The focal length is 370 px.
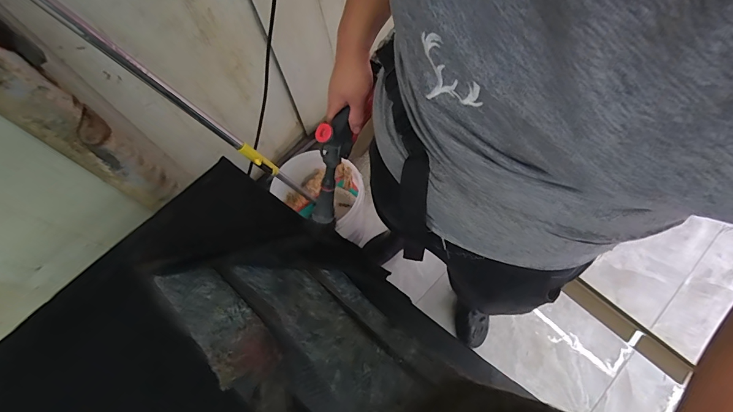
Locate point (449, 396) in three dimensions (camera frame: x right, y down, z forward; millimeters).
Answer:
(104, 239, 463)

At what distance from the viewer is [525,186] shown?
11.94 inches

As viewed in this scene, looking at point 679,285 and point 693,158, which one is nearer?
point 693,158

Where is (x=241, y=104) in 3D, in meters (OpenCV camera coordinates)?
(-0.402, -0.325, 1.186)

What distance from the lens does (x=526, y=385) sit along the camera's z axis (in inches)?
46.48

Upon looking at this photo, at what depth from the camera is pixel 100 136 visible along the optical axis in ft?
2.58

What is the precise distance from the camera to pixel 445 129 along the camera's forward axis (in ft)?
1.06

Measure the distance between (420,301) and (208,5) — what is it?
3.617 feet

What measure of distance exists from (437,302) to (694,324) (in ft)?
2.67

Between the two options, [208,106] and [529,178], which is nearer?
[529,178]

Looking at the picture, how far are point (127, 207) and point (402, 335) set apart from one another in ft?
3.07

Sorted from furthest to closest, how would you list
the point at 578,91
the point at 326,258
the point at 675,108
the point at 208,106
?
1. the point at 208,106
2. the point at 326,258
3. the point at 578,91
4. the point at 675,108

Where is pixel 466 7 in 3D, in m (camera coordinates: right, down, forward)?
(0.064, -0.127, 0.237)

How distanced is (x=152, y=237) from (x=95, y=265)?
0.13 metres

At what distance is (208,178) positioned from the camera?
2.957ft

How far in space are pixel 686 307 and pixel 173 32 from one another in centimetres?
175.4

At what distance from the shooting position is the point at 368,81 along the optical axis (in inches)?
21.97

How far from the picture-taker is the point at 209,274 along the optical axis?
743 mm

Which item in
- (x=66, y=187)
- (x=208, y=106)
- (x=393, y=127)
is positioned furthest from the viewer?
(x=208, y=106)

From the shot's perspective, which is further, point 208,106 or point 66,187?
point 208,106

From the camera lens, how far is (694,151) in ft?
0.58

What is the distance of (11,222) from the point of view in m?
0.86

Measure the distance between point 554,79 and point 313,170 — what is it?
113.9 cm
